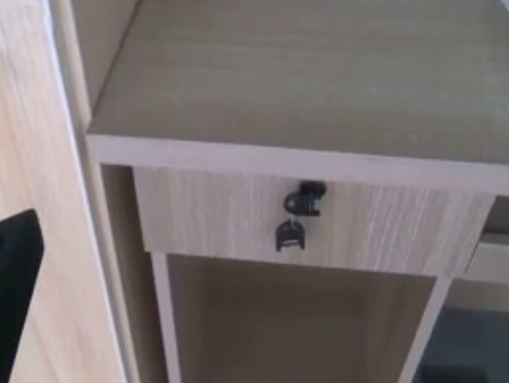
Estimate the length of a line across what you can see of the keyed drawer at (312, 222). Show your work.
True size ≈ 29.3 cm
Endpoints: (140, 208), (478, 237)
Size in pixels = √((478 − 140)² + (237 − 208)²) = 339 px
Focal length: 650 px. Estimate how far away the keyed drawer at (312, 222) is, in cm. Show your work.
Depth = focal length × true size ÷ size in pixels = 650 × 29.3 ÷ 339 = 56.2 cm
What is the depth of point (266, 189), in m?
0.53
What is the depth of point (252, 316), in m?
1.10
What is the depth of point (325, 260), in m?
0.59
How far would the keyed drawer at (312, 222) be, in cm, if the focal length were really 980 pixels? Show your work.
Depth = focal length × true size ÷ size in pixels = 980 × 29.3 ÷ 339 = 84.7 cm
